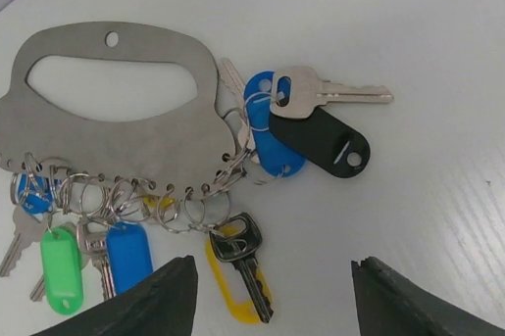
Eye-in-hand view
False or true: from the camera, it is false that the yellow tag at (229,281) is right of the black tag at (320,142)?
True
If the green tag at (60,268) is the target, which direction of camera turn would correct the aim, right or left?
Left
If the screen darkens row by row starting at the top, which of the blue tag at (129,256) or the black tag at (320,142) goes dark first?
The black tag
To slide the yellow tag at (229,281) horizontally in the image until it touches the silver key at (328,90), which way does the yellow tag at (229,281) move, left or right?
Right
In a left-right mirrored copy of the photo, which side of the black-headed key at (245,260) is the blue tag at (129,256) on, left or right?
Right
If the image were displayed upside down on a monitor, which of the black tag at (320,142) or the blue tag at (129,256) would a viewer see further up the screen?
The blue tag
